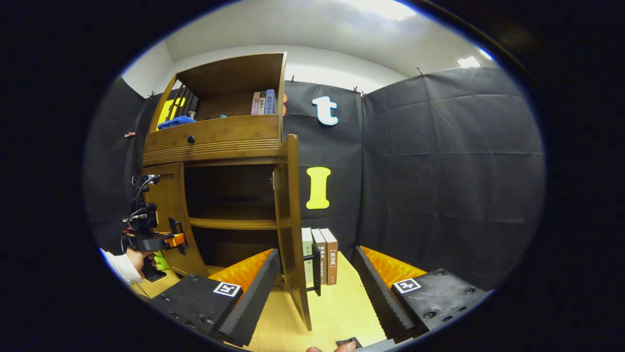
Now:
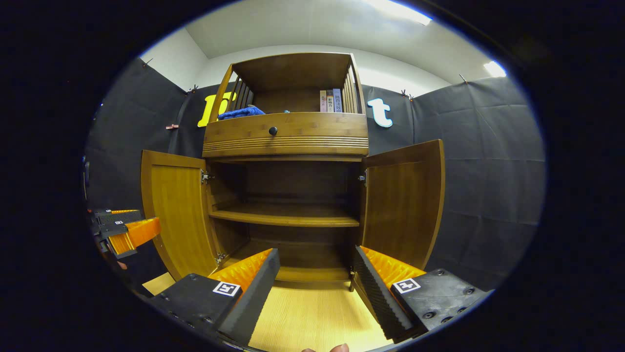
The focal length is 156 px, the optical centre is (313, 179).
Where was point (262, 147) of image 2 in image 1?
[183, 155]
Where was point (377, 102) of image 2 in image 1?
[323, 100]
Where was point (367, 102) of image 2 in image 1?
[312, 101]
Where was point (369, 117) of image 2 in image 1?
[312, 115]
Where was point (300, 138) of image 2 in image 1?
[213, 144]
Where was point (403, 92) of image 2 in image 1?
[355, 88]
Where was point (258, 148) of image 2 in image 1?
[180, 156]
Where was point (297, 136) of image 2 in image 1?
[211, 142]
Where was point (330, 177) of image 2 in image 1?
[265, 178]
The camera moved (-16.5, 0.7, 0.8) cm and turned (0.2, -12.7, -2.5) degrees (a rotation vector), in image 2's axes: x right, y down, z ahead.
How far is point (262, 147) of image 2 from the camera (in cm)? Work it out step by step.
Same point in image 1: (183, 155)
Lens distortion: too large to triangulate
Estimated depth ≈ 43.6 cm
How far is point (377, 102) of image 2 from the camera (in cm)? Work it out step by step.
Same point in image 1: (323, 100)
Lens distortion: too large to triangulate
Estimated depth ≈ 103.1 cm
